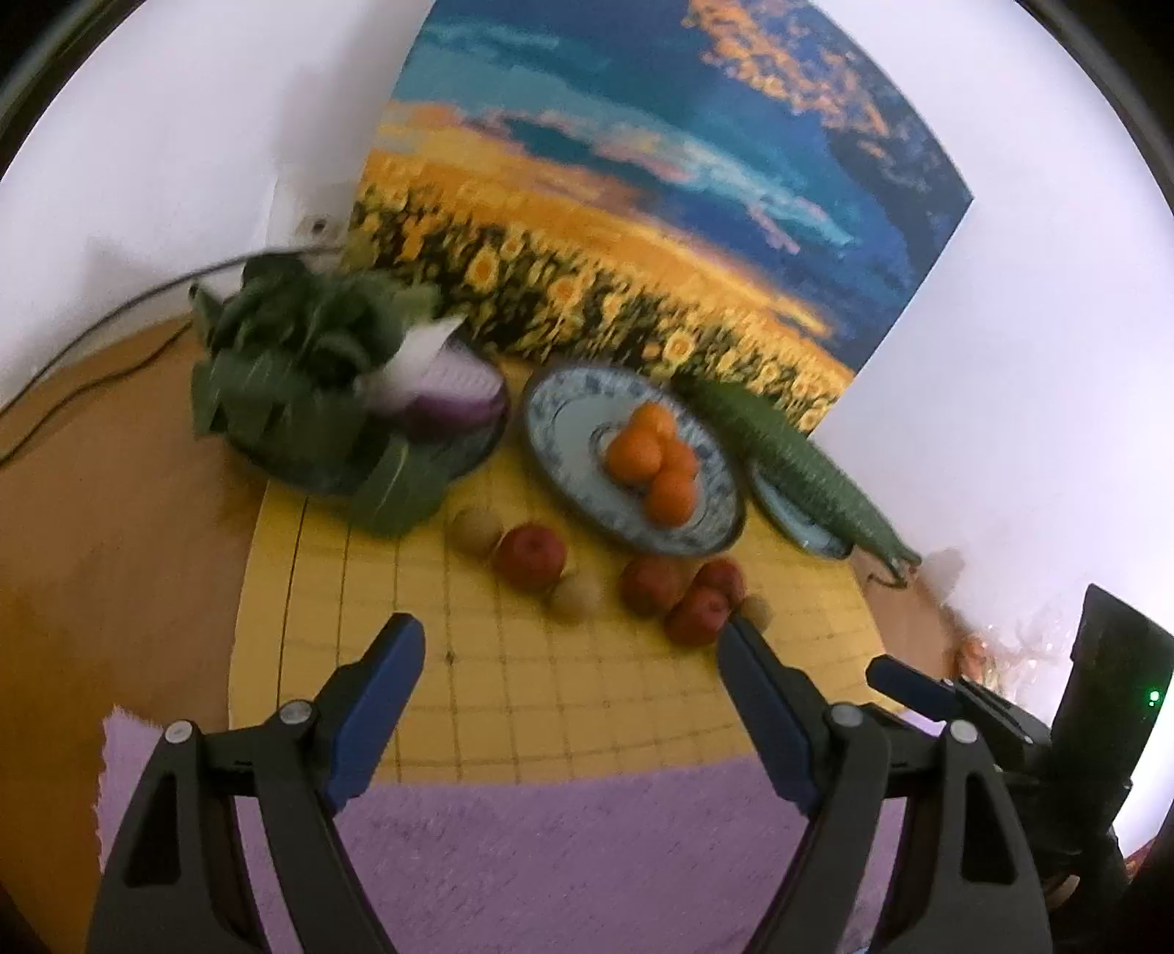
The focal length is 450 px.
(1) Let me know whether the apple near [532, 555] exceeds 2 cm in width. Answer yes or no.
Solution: yes
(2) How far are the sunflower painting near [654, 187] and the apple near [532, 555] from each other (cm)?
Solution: 26.0
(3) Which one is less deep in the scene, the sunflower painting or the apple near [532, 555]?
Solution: apple
